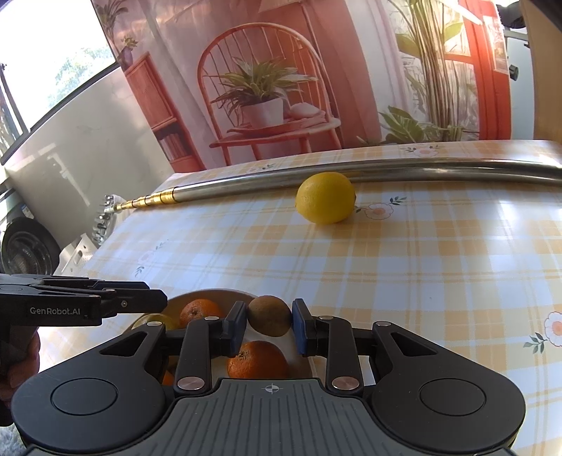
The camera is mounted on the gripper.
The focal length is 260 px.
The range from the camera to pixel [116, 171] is 114.6 centimeters.
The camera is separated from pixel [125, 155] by 112.9 centimeters.
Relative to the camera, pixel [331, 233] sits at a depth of 26.1 centimeters.
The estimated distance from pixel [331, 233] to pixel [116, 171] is 127.9 centimeters.
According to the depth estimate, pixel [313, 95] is 62.3 centimeters from the camera.
